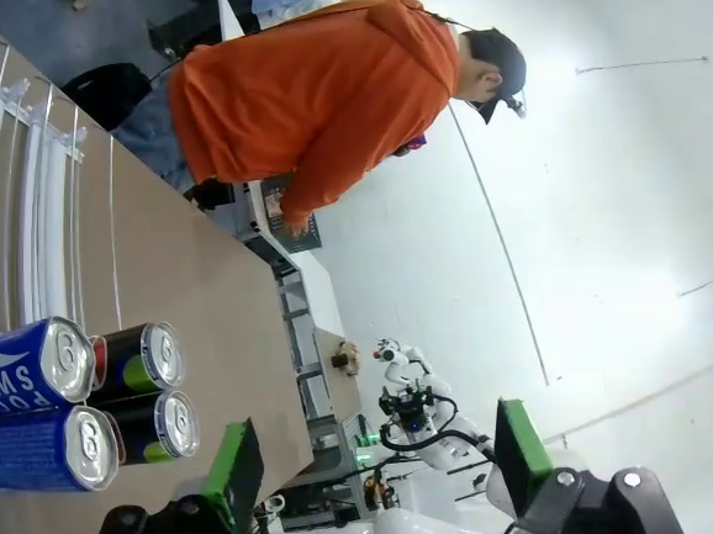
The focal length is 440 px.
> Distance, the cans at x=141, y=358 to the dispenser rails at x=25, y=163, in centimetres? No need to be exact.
27 cm
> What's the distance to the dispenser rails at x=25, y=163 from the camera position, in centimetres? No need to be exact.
38 cm
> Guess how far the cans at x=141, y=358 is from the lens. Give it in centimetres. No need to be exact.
31 cm
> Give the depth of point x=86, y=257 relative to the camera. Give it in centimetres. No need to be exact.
47 cm
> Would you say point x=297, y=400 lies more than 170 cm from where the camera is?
no
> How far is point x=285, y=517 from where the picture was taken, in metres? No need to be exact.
2.72 m
